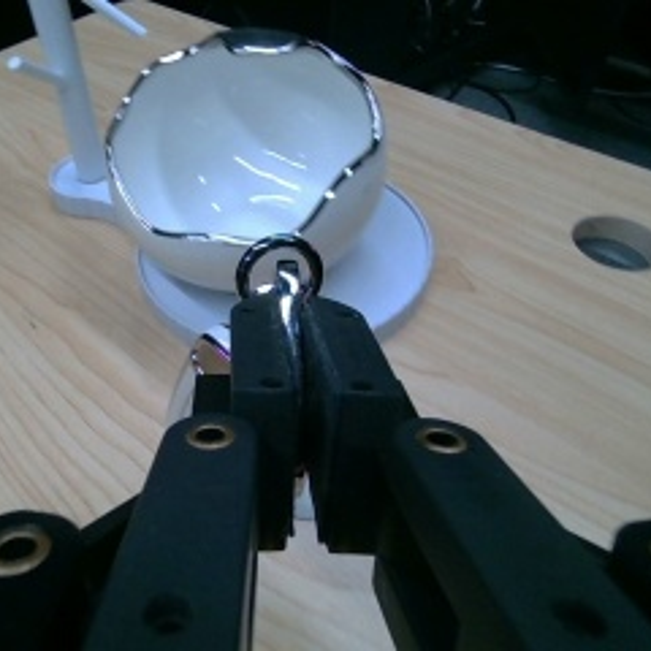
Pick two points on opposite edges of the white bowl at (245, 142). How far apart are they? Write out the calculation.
True size ≈ 12.5 cm
Edge pixels: (112, 189), (380, 122)
Size in the image = √((380 − 112)² + (189 − 122)²) = 276 px
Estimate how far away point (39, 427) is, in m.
0.281
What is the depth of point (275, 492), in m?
0.083
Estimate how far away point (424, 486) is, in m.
0.064
